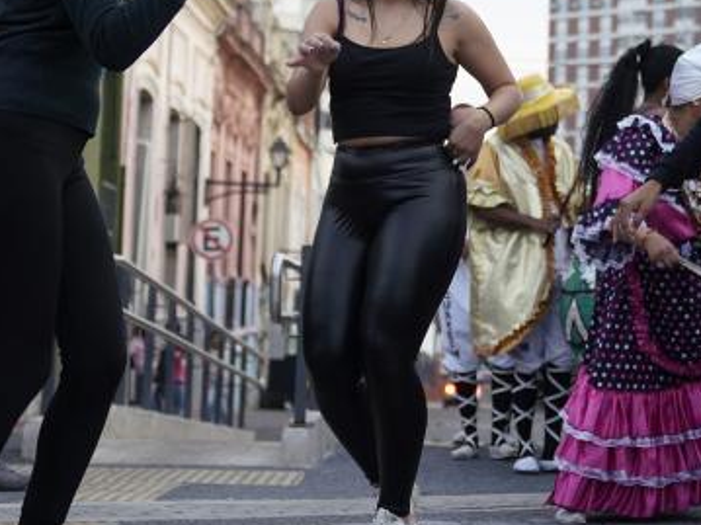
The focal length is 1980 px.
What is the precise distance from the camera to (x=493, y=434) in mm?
11873

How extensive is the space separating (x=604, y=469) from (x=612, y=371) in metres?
0.42

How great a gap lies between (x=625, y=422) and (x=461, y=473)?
9.83ft

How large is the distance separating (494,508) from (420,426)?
2.64 metres

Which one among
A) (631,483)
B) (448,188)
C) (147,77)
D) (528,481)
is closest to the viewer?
(448,188)

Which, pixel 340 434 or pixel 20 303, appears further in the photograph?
pixel 340 434

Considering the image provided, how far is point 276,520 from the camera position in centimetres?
720

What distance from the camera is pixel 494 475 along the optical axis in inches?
406

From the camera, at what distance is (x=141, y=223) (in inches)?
1387

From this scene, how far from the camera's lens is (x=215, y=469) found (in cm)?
1019

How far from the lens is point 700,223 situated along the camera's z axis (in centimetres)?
764

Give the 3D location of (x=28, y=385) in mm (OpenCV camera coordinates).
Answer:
(-687, 262, 4301)

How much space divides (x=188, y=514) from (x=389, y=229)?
2305mm

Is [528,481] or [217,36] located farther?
[217,36]

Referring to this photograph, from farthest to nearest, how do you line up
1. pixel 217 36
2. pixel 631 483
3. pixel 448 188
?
pixel 217 36 > pixel 631 483 > pixel 448 188

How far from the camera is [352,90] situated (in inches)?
220

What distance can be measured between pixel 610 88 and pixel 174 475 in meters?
2.90

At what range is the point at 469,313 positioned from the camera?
36.9 ft

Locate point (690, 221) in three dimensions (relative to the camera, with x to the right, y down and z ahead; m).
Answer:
(1.32, -0.16, 7.65)

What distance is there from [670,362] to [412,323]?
2.40 m

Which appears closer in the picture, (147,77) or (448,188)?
(448,188)

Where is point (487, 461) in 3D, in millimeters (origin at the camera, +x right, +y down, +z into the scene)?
(799, 1161, 11570)

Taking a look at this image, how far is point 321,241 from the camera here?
18.3 feet
